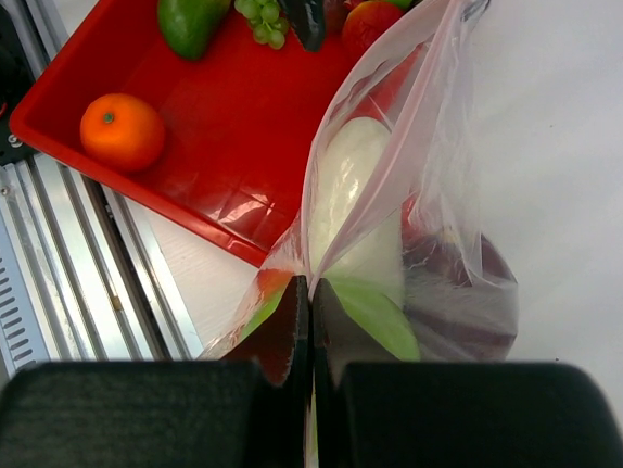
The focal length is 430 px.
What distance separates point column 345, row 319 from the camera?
Estimated at 10.3 centimetres.
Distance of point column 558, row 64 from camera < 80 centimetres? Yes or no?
Yes.
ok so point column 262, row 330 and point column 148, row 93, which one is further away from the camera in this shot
Point column 148, row 93 is deeper.
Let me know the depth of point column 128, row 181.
Roughly 34.9 centimetres.
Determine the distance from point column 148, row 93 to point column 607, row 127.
approx 47.9 centimetres
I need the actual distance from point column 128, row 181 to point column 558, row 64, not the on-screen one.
Just about 44.7 centimetres.
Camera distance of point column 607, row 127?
42.6 centimetres or so.
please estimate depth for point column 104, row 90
43.3 centimetres from the camera.
